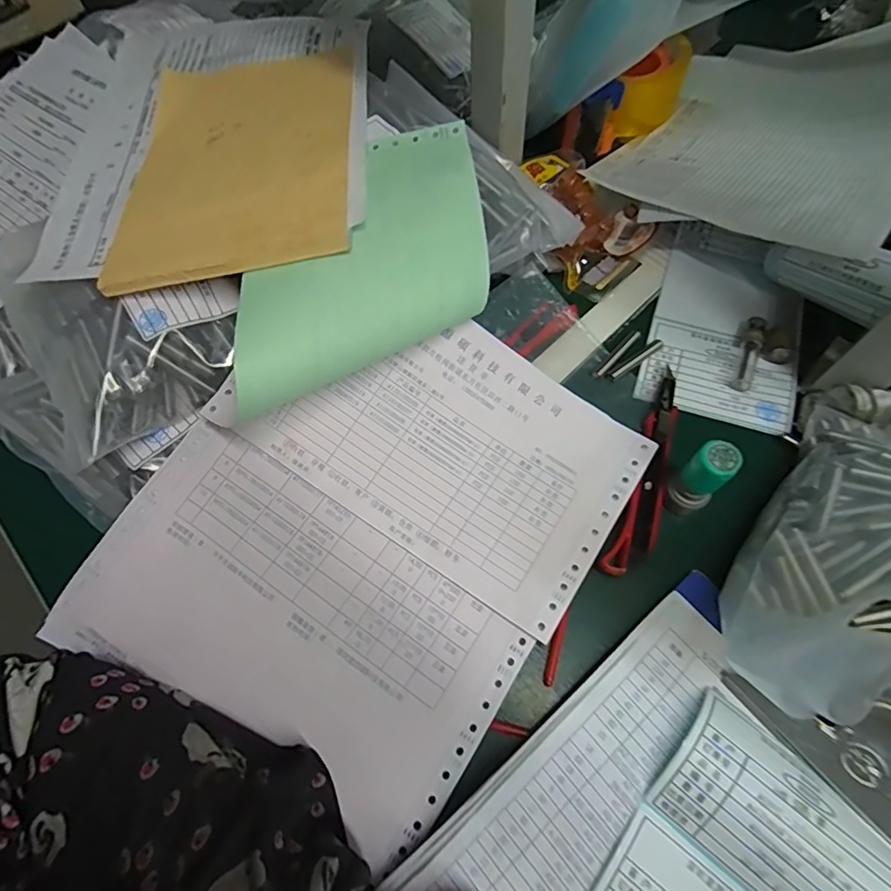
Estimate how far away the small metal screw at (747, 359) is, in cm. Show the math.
Edge pixels: (757, 316), (740, 391)
Physical size ~ 5.3 cm
Size in the image = sqrt((757 - 740)**2 + (391 - 316)**2) = 77 px
Focal length ~ 510 px
Depth = focal length * physical size / size in the image = 510 * 5.3 / 77 = 35.1 cm
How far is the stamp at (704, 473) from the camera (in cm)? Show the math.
Edge pixels: (733, 444), (669, 510)
Physical size ~ 5.2 cm
Size in the image = sqrt((733 - 669)**2 + (510 - 444)**2) = 92 px
Depth = focal length * physical size / size in the image = 510 * 5.2 / 92 = 28.8 cm
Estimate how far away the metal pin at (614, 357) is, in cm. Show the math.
Edge pixels: (638, 331), (596, 377)
Physical size ~ 4.5 cm
Size in the image = sqrt((638 - 596)**2 + (377 - 331)**2) = 62 px
Depth = focal length * physical size / size in the image = 510 * 4.5 / 62 = 37.0 cm
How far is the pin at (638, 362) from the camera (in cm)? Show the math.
Edge pixels: (610, 379), (662, 342)
Physical size ~ 4.6 cm
Size in the image = sqrt((662 - 610)**2 + (379 - 342)**2) = 64 px
Depth = focal length * physical size / size in the image = 510 * 4.6 / 64 = 36.7 cm
